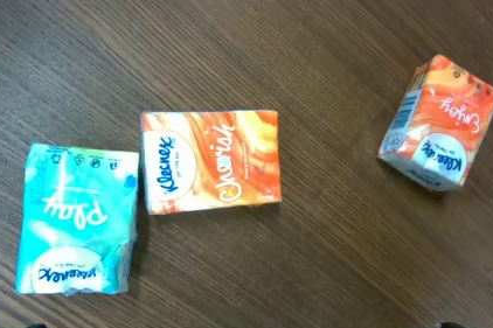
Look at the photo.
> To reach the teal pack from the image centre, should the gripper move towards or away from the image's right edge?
Away from.
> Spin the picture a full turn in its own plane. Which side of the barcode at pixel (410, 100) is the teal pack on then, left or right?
Left.
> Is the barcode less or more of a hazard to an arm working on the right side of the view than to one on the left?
More.
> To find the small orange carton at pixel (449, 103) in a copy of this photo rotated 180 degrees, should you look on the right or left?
Left.
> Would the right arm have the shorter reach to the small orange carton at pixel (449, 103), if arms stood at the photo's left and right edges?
Yes.
